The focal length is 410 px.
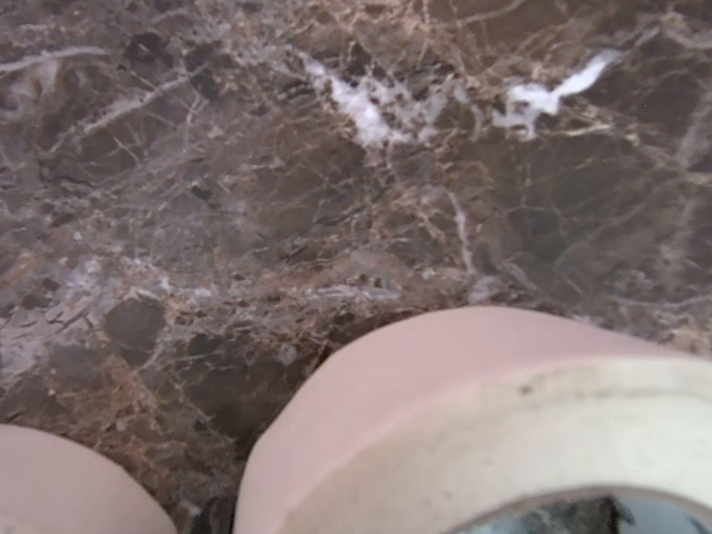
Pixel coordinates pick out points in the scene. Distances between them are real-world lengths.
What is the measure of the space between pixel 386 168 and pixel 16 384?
0.110 m

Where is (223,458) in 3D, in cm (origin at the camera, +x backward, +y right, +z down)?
(-10.1, -3.5, 4.6)

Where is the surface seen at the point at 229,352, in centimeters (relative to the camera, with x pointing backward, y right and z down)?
(-10.2, -3.3, 2.1)

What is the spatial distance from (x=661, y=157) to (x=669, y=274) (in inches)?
1.06

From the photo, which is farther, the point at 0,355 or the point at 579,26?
the point at 579,26

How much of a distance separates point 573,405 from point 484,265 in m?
0.046

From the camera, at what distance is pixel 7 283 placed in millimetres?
95

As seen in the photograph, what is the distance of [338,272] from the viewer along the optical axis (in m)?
0.106

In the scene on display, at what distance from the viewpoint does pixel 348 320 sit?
0.106 metres

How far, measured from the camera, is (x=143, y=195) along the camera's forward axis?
10.0 centimetres

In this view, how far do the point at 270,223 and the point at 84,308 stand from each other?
0.053m

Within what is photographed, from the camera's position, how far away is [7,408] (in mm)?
94

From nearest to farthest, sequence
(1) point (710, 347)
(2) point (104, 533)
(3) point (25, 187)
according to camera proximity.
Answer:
(2) point (104, 533) < (3) point (25, 187) < (1) point (710, 347)

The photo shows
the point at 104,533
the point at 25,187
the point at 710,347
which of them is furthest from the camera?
the point at 710,347

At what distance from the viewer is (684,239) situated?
0.118 m

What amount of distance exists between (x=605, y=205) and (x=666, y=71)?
34mm

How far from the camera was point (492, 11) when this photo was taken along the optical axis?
4.43 inches

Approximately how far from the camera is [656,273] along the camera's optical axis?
0.117 meters

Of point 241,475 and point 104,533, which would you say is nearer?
point 104,533

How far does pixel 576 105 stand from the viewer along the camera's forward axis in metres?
0.115

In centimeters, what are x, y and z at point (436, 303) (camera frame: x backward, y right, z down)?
(-10.9, 1.9, 0.9)

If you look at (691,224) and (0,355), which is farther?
(691,224)

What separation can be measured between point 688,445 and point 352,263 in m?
0.068
